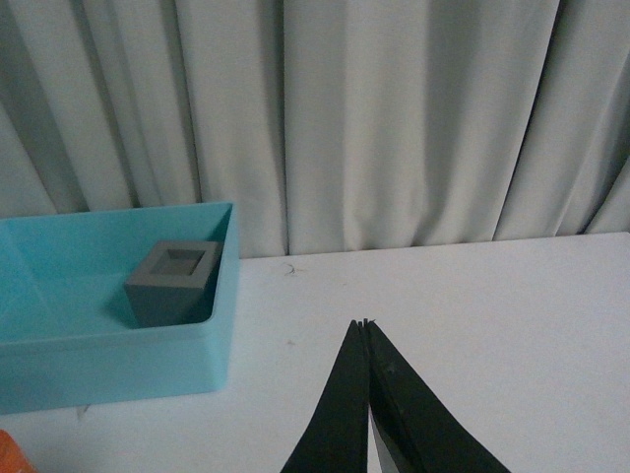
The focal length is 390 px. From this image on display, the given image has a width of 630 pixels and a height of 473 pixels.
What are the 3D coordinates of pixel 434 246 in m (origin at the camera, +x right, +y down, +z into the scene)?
(0.188, 0.009, 0.618)

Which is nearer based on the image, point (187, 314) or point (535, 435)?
point (535, 435)

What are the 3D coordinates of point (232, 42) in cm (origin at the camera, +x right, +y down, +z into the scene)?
(-9.1, -21.7, 42.7)

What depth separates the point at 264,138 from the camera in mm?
499

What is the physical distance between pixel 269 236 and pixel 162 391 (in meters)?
0.262

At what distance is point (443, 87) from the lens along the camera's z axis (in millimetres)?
479

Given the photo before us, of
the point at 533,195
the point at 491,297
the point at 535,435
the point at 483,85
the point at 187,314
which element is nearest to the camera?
the point at 535,435

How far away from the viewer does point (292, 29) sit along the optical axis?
417 millimetres

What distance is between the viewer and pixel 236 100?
0.463 m

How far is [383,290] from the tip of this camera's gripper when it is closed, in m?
0.442

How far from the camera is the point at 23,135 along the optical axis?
0.480m

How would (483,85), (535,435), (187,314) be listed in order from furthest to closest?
(483,85) > (187,314) > (535,435)

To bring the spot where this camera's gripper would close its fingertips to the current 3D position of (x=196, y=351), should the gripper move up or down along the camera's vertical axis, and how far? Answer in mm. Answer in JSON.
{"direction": "down", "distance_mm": 79}

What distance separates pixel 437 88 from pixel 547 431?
15.35 inches

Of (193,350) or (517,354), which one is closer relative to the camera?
(193,350)

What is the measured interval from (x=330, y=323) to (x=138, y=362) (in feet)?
0.722

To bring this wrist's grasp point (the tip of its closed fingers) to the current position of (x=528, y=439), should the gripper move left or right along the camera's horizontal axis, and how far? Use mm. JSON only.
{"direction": "right", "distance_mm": 187}

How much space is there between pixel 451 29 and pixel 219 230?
0.384m

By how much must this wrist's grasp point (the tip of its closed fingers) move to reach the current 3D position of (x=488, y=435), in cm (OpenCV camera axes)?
(15.2, 15.6, 25.8)

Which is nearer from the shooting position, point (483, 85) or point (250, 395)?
point (250, 395)

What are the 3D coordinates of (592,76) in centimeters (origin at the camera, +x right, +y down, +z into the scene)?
(32.9, -19.6, 46.1)

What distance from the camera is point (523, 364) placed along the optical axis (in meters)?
0.424

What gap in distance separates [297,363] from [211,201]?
248 millimetres

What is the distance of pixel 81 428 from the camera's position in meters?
0.373

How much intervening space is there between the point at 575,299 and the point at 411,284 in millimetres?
210

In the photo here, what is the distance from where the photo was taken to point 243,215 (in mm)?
557

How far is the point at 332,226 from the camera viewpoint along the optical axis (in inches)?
22.71
